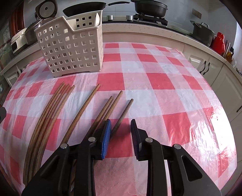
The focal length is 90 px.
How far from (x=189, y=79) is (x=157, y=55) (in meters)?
0.14

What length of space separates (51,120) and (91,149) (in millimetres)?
115

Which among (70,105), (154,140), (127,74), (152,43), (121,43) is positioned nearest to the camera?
(154,140)

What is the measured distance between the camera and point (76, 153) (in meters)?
0.06

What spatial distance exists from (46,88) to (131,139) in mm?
226

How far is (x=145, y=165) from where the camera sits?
0.313 feet

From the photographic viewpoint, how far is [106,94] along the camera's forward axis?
167mm

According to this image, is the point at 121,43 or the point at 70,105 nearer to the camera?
the point at 70,105

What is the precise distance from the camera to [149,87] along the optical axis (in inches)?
7.17

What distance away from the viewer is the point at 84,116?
0.449 ft

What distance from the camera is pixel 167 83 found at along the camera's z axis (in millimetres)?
192

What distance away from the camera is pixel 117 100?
15.5 cm

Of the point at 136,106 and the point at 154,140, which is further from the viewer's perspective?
the point at 136,106

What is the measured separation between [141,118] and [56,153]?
4.74 inches

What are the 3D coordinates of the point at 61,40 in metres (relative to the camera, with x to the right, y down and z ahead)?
(-0.123, -0.120, 0.131)

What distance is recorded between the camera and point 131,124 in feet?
0.38

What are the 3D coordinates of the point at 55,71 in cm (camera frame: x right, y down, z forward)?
(-16.8, -7.2, 18.8)
